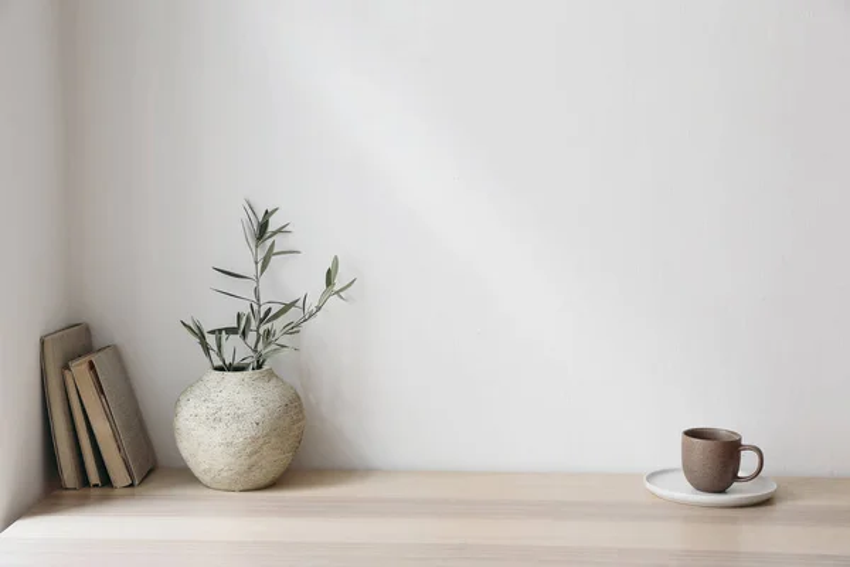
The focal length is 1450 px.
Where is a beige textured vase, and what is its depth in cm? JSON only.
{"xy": [238, 428], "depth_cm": 187.4}
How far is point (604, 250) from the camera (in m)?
1.987
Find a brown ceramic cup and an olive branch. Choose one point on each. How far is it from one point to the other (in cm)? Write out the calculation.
Brown ceramic cup: at (714, 458), depth ≈ 185.2 cm
Olive branch: at (261, 312), depth ≈ 201.8 cm
Gap across the image ≈ 62.7 cm
Depth gap = 201.8 - 185.2 = 16.6 cm
Total distance = √(gap across the image² + depth gap²) = √(62.7² + 16.6²) = 64.9 cm
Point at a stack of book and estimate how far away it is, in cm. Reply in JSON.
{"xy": [92, 413], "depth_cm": 191.2}
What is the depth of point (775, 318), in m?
1.981
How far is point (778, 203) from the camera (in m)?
1.973
